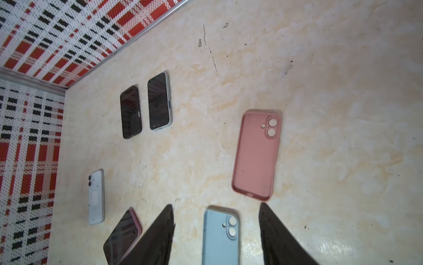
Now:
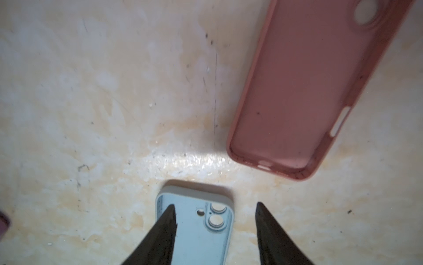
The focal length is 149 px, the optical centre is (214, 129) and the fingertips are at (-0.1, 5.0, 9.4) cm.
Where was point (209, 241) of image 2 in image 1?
[229, 247]
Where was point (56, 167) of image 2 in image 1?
[168, 199]
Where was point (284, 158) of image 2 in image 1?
[258, 191]
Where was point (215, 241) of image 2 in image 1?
[232, 247]
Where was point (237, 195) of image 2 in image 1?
[241, 214]
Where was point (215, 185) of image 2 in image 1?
[230, 208]
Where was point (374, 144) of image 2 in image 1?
[299, 182]
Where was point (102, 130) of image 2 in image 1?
[187, 182]
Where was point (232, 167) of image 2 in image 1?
[236, 198]
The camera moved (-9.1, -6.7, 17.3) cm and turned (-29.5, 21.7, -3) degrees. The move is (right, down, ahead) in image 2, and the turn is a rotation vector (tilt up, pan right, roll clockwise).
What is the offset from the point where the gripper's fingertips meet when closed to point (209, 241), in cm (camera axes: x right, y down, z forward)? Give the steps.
Match in image 1: (229, 247)
Lens distortion: small
Corrected for the turn = (229, 247) rotated by (29.5, -21.7, 3) degrees = (170, 153)
Parallax in y = 153 - 241 = -88 px
Pixels from centre = 153 - 129 = 24 px
Depth = (focal length * move down - pixels from centre * move ahead) / parallax = (149 * (-6.7) - 24 * 17.3) / (-88) = (-998.3 - 415.2) / (-88) = -1413.5 / (-88) = 16.1 cm
Right of the camera: about -0.5 cm
Down from the camera: about 11.5 cm
Offset = (right, down, depth) - fingertips = (-0.5, 11.5, 16.1) - (-0.1, 5.0, 9.4) = (-0.4, 6.5, 6.7) cm
Between the fingers? no
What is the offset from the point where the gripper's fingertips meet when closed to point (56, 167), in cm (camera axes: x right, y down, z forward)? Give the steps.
Match in image 1: (168, 199)
Lens distortion: small, but non-square pixels can throw off triangulation
Depth by eye: about 14.5 cm
Right of the camera: about -15.5 cm
Down from the camera: about 3.4 cm
Offset = (right, down, depth) - fingertips = (-15.5, 3.4, 14.5) - (-0.1, 5.0, 9.4) = (-15.4, -1.6, 5.1) cm
Between the fingers? no
